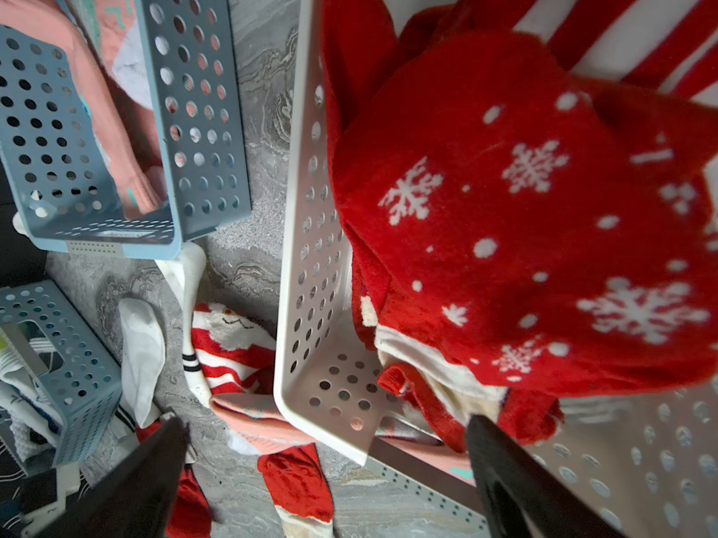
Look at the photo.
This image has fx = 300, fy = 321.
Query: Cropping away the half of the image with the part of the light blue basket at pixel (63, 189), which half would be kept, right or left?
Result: Right
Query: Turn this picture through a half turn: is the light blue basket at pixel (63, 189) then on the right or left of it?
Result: Right
